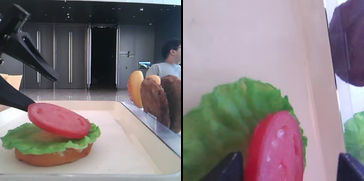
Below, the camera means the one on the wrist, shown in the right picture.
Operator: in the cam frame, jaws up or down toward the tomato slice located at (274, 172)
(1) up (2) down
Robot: (2) down
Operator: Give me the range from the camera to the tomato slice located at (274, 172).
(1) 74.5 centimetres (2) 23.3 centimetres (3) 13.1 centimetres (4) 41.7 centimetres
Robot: (3) 13.1 centimetres
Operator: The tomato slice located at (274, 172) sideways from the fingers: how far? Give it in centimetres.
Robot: 0.9 centimetres left
